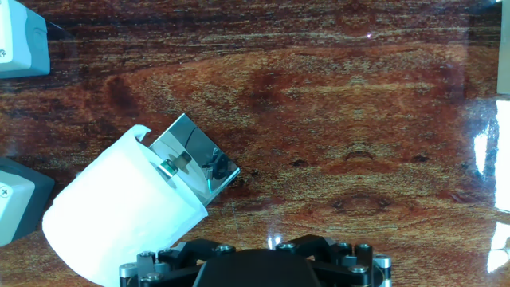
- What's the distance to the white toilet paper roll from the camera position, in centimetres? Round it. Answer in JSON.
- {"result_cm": 32}
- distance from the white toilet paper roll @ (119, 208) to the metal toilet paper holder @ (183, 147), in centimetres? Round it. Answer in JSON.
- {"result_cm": 13}
